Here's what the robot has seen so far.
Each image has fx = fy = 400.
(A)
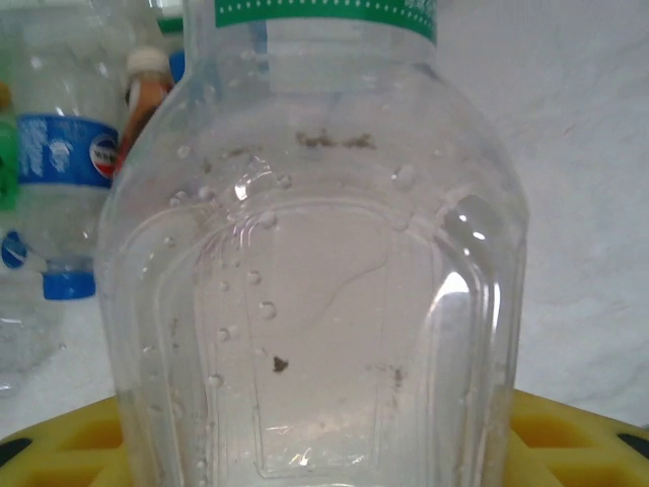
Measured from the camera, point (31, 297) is 280 millimeters away.
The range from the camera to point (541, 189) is 319 millimeters.
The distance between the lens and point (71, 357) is 279 millimeters.
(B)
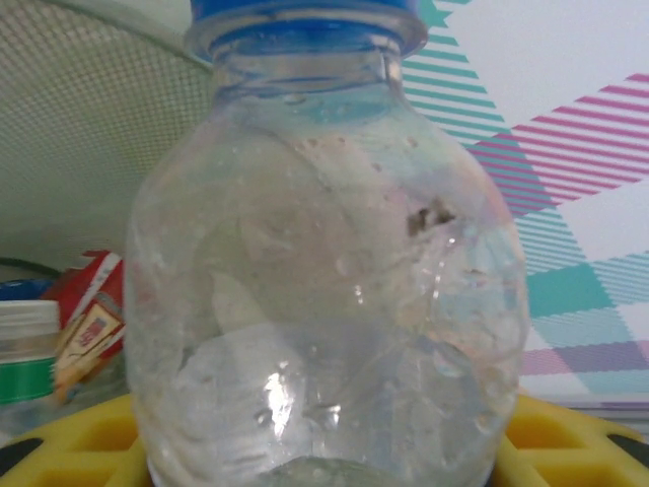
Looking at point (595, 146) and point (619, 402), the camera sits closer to point (595, 146).
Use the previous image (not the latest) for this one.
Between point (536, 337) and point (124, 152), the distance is 328 millimeters.
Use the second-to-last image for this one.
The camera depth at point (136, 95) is 259 millimeters.
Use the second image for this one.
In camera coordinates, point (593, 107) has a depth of 238 millimeters.
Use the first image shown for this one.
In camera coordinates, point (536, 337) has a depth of 310 millimeters.
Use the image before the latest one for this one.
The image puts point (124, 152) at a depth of 252 millimeters.
